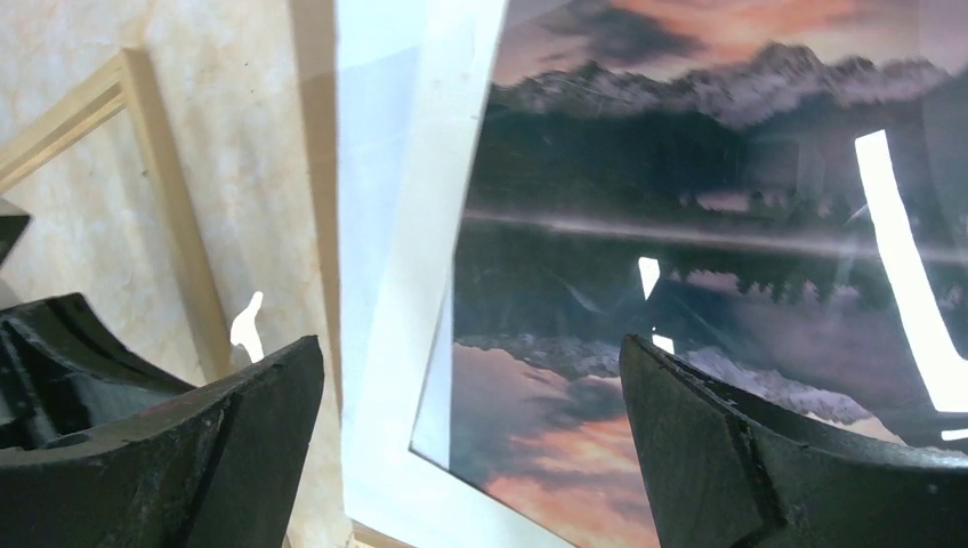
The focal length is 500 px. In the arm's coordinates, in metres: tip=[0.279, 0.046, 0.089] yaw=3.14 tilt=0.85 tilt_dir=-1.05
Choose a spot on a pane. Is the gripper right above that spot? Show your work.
Pane: pixel (670, 223)
Spot straight below the gripper: (557, 302)
Offset right in the picture ≈ 0.044 m
Offset up in the picture ≈ 0.035 m
Picture right, in the arm's axes = (cos(yaw), sin(yaw)) = (cos(3.14), sin(3.14)) = (-1.000, 0.002)
Picture up, in the arm's axes = (-sin(yaw), cos(yaw)) = (-0.002, -1.000)
Move = offset right * picture right + offset up * picture up = 0.044 * (-1.000, 0.002) + 0.035 * (-0.002, -1.000) = (-0.044, -0.035) m
Target = tip + move = (0.279, 0.046) + (-0.044, -0.035) = (0.235, 0.011) m
Distance to move = sqrt((-0.044)^2 + (-0.035)^2) = 0.056 m
Lined up (within 0.02 m)? 0.056 >= 0.02, so no
